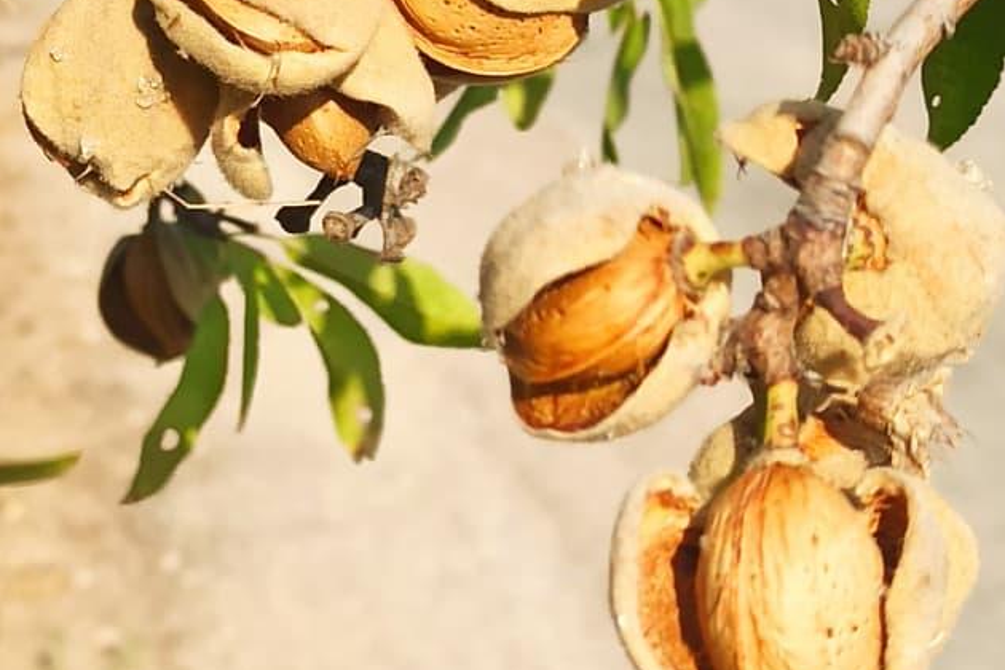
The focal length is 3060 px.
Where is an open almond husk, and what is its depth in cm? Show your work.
Position in the image: (792, 614)
Edge pixels: (613, 571), (937, 648)
Span in pixels = sqrt((937 - 613)^2 + (648 - 571)^2) = 333 px
Physical span: about 3.4 cm
Depth = focal length * physical span / span in pixels = 3060 * 3.4 / 333 = 31.2 cm
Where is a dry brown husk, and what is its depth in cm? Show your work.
Position in the image: (681, 643)
Edge pixels: (613, 618), (951, 622)
Span in pixels = sqrt((951 - 613)^2 + (622 - 618)^2) = 338 px
Physical span: about 3.5 cm
Depth = focal length * physical span / span in pixels = 3060 * 3.5 / 338 = 31.7 cm
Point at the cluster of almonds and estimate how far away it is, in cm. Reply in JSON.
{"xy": [766, 511], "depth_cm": 30.8}
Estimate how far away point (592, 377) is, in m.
0.323
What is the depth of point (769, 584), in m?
0.305
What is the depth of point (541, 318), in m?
0.324
